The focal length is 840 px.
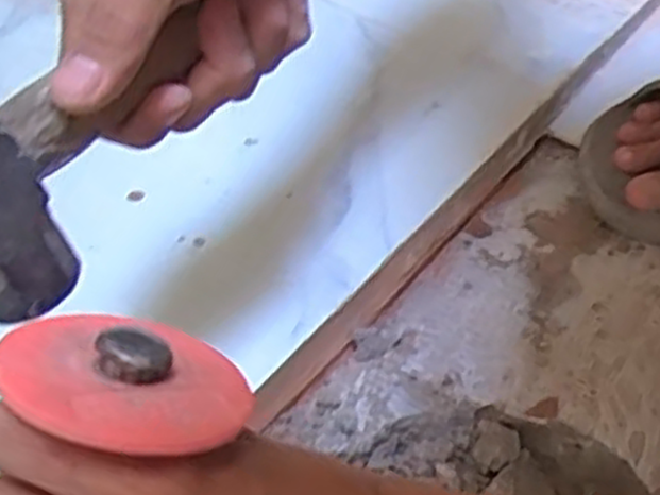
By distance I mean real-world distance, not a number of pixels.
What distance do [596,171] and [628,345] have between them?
0.129 meters

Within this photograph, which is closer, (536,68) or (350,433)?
(350,433)

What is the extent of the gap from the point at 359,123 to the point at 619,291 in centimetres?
20.7

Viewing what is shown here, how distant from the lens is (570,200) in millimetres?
570

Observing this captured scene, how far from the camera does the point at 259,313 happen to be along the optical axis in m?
0.464

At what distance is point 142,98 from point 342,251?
194mm

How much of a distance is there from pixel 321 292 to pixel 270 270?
0.035 meters

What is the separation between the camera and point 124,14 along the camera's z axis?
29.2 centimetres

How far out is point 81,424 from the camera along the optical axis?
0.781ft

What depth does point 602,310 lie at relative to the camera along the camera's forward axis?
1.651ft

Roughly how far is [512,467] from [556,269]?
14.4 cm

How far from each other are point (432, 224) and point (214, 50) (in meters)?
0.225

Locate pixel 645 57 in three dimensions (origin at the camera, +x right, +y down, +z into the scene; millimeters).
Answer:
(259, -155, 676)

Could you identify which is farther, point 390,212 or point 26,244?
point 390,212

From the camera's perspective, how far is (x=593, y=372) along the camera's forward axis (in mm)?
472

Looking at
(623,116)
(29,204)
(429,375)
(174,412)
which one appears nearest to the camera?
(174,412)

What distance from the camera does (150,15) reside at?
29.7 cm

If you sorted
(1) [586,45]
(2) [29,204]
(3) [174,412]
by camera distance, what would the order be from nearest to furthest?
(3) [174,412] < (2) [29,204] < (1) [586,45]

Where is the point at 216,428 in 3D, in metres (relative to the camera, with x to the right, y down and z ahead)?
(-0.034, 0.055, 0.255)

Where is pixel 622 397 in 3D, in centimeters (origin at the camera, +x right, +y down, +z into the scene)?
(16.5, 8.5, 46.0)

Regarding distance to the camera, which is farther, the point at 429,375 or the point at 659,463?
the point at 429,375

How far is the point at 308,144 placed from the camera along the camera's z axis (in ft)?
1.863

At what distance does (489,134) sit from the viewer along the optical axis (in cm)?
56.2
